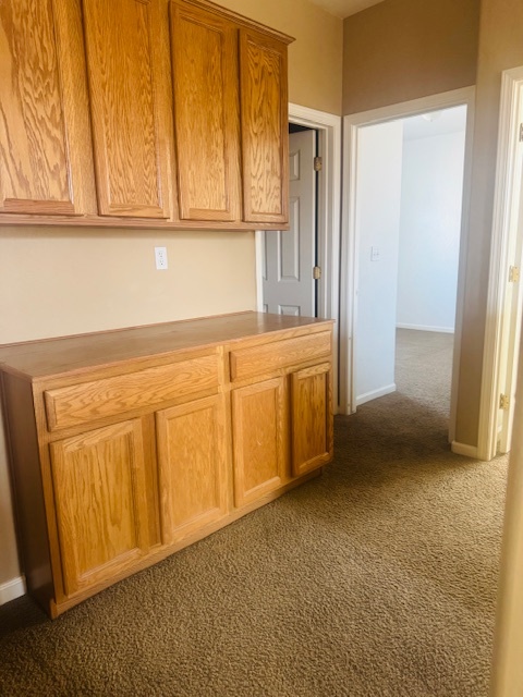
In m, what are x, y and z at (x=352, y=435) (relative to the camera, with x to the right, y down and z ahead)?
(0.64, 0.61, 3.40)

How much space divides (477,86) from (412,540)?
2385 mm

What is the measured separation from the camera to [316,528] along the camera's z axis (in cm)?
229

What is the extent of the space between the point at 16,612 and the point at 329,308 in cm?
260

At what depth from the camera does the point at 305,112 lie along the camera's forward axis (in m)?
3.12

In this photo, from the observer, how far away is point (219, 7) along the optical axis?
85.1 inches

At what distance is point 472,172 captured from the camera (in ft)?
8.99

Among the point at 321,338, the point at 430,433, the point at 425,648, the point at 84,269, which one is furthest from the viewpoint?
the point at 430,433

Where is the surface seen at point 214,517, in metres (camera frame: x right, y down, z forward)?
(-0.21, 0.77, 2.20)

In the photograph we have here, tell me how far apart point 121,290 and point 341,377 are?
199 centimetres

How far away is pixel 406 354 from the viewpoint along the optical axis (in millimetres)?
5809

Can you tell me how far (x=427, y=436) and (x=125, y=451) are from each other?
2272 mm

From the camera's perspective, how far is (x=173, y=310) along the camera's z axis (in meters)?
2.54

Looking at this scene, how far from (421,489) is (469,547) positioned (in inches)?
20.4

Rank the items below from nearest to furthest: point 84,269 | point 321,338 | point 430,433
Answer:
point 84,269 → point 321,338 → point 430,433

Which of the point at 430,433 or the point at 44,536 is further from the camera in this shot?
the point at 430,433

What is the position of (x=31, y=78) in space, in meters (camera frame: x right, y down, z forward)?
(-0.79, -0.92, 1.66)

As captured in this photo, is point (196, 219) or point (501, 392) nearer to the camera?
point (196, 219)

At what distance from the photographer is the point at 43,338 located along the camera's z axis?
2.03m

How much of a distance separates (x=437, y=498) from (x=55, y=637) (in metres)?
1.86

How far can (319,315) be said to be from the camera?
3641mm

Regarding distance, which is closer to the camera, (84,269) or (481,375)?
(84,269)

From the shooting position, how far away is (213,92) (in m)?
2.23
